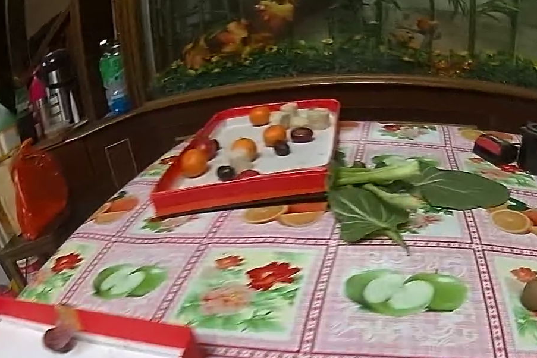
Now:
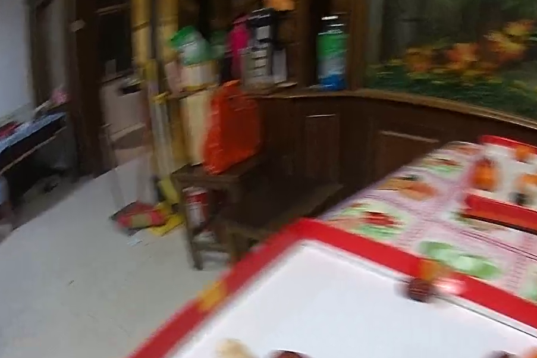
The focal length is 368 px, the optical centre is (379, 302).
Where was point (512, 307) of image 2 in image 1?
[135, 329]
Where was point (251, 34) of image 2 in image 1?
[46, 82]
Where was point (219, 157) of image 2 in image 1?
[30, 223]
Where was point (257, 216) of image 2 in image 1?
hidden
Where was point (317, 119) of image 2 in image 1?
[113, 148]
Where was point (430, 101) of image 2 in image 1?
[211, 92]
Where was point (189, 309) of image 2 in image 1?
out of view
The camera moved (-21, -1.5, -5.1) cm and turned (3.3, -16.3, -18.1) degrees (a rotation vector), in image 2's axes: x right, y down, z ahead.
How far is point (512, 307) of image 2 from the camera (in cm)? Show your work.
In image 1: (135, 329)
Lens distortion: too large to triangulate
Depth by eye ≈ 29.2 cm
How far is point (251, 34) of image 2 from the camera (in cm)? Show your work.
In image 1: (46, 82)
Lens distortion: too large to triangulate
Depth by eye ≈ 132.3 cm
